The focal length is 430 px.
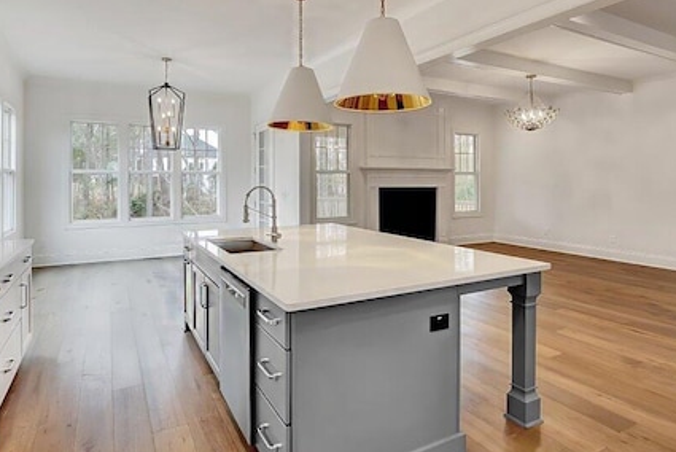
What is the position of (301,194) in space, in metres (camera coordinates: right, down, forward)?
(-0.53, -0.46, 6.07)

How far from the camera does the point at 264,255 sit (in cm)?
249

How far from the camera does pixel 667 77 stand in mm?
6138

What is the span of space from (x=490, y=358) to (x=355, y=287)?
195 cm

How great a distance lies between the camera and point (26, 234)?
5.95m

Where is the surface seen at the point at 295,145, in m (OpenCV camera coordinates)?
(-0.62, -1.16, 6.04)

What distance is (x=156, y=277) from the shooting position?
567cm

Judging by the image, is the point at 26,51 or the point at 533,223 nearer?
the point at 26,51

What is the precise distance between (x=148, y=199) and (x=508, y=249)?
6252 millimetres

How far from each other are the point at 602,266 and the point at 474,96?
3.09 meters

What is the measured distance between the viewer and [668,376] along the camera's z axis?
3.10 metres

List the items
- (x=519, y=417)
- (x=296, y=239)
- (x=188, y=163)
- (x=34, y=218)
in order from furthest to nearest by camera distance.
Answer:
1. (x=188, y=163)
2. (x=34, y=218)
3. (x=296, y=239)
4. (x=519, y=417)

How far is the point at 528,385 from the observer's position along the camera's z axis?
246 cm

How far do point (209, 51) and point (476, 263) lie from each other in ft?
12.9

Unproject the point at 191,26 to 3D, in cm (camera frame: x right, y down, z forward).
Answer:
(-141, -193, 392)

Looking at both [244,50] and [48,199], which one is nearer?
[244,50]

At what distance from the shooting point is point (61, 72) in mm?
5602

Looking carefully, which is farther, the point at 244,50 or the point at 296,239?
the point at 244,50

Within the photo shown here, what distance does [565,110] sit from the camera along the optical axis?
24.5 ft

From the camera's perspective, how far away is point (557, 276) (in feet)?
19.4

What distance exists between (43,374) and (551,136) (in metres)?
7.92

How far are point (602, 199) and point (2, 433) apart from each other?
25.5 feet

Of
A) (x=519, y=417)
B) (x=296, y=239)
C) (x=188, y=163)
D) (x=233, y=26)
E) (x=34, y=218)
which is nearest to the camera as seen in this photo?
(x=519, y=417)
